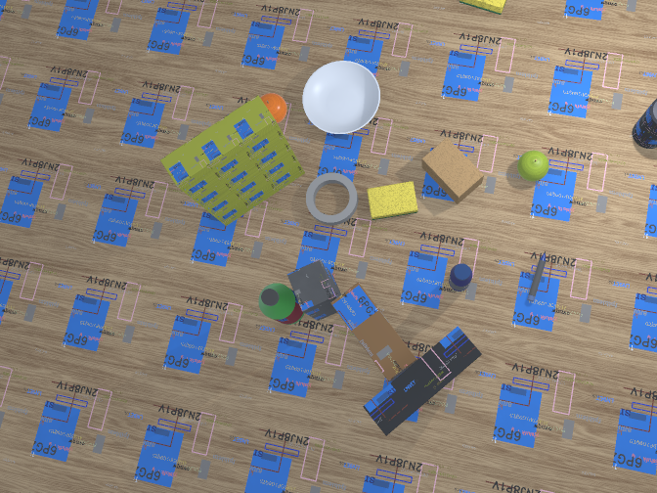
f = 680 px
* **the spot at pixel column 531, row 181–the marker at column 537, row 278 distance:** 0.20 metres
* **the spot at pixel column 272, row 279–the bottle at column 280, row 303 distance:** 0.18 metres
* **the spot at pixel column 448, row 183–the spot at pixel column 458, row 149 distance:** 0.07 metres
